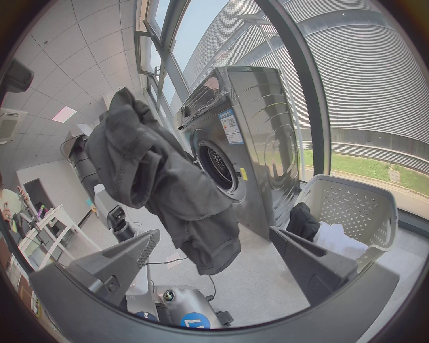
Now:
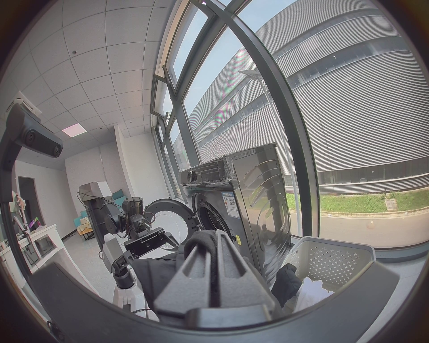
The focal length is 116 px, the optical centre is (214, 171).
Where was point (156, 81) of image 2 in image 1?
[138, 37]
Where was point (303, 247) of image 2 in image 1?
[317, 186]
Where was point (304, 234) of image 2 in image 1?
[316, 174]
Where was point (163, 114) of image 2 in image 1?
[152, 71]
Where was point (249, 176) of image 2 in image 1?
[249, 94]
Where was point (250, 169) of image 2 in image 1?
[249, 86]
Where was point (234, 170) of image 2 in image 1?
[231, 82]
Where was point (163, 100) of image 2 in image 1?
[149, 57]
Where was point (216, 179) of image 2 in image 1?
[210, 98]
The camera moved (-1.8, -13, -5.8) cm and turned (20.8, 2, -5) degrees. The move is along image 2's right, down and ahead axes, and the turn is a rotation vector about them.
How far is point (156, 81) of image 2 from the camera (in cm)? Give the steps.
In image 1: (138, 37)
Lens distortion: too large to triangulate
Depth ≈ 182.4 cm
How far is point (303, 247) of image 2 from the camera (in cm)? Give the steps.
In image 1: (317, 186)
Lens distortion: too large to triangulate
Depth ≈ 43.7 cm
